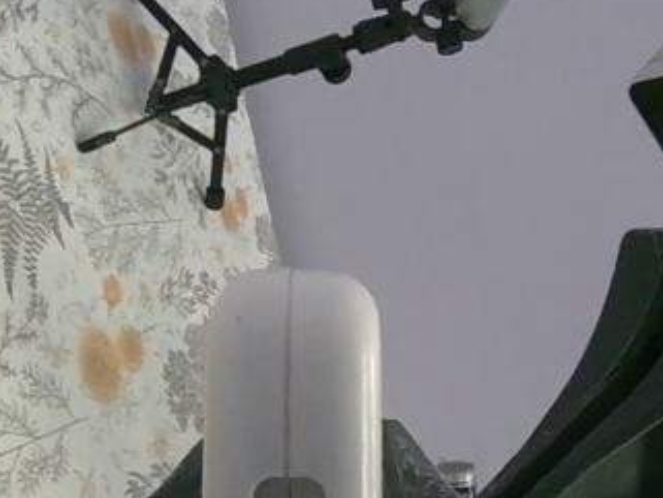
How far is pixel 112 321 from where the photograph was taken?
55.4 centimetres

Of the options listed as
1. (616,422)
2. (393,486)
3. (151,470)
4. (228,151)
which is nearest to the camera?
(393,486)

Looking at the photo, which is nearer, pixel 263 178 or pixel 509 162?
pixel 509 162

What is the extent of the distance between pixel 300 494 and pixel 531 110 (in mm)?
806

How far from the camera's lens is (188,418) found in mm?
618

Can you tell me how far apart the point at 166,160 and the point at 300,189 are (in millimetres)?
242

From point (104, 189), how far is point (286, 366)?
0.522 metres

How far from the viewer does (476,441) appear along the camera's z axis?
857 mm

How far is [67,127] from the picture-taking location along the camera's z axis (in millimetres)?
562

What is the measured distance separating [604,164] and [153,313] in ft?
1.483

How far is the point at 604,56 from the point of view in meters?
0.834

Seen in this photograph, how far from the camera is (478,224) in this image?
0.862 m

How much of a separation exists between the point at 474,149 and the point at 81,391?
0.491m

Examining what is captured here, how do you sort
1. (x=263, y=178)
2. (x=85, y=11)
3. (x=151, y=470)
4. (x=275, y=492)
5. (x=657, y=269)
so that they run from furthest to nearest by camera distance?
(x=263, y=178), (x=85, y=11), (x=151, y=470), (x=657, y=269), (x=275, y=492)

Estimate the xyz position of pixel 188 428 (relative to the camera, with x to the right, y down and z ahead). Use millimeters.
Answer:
(-100, 126, 615)

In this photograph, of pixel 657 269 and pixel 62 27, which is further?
pixel 62 27

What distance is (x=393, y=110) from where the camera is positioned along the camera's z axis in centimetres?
88.8

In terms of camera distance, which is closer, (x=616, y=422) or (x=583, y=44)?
(x=616, y=422)

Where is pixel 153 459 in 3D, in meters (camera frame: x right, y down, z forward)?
(-0.114, 0.135, 0.559)

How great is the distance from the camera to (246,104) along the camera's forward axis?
0.901m

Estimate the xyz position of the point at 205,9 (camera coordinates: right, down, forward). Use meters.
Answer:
(-0.119, -0.223, 0.853)

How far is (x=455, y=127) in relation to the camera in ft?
2.857
